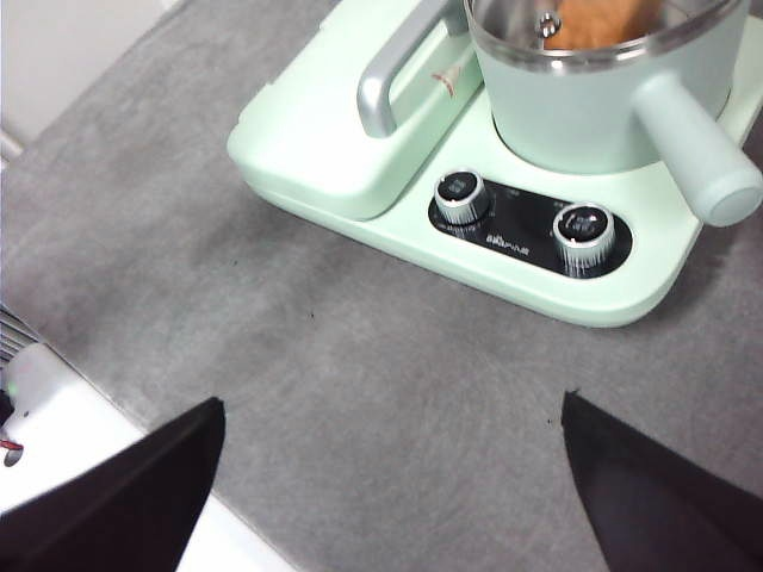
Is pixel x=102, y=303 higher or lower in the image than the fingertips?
Higher.
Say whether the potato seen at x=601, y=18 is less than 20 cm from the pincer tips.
No.
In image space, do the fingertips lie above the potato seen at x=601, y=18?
No.
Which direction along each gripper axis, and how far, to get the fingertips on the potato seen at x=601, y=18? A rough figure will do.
Right: 12 cm, up: 10 cm, forward: 23 cm.
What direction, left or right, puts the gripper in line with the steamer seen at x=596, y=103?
Right.
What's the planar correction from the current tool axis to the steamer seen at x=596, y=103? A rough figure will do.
Right: 11 cm, up: 6 cm.
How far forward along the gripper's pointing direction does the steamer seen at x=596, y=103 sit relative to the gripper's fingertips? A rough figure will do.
21 cm.
